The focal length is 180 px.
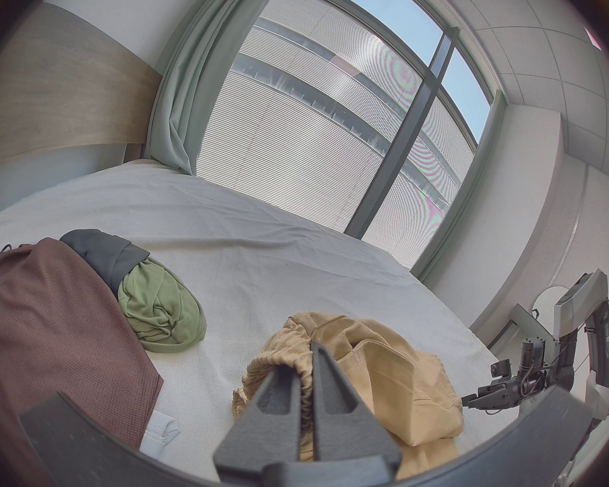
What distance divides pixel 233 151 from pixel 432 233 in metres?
2.083

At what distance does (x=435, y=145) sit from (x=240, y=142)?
164.3 cm

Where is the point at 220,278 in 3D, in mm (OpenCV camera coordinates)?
(-160, 66, 318)

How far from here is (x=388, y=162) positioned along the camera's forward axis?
1313 millimetres

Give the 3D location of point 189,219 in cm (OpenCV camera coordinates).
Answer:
(-32.0, -6.9, 44.7)

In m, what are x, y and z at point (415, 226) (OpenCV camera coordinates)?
(1.127, -0.184, 1.647)

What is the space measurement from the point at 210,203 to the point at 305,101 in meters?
0.905

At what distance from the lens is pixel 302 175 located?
1.202m

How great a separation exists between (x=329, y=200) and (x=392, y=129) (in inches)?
32.19

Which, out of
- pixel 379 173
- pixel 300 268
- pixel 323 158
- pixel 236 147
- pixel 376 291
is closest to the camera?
pixel 300 268

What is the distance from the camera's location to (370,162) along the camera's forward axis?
1332 mm

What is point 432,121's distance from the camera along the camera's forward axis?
3.964ft

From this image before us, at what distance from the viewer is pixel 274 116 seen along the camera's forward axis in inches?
37.75

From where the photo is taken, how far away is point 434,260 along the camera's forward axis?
170.3 cm

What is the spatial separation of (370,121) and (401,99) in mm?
413

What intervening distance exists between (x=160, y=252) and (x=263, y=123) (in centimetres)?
99.7

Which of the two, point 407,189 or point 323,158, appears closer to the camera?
point 323,158

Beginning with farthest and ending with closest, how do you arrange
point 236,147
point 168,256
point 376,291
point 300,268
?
1. point 236,147
2. point 376,291
3. point 300,268
4. point 168,256

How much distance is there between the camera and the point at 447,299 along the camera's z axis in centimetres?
152.8

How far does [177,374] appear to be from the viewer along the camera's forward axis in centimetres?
14.5

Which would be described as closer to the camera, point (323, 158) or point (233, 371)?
point (233, 371)

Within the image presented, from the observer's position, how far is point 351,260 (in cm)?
81.9

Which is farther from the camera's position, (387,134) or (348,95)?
(387,134)
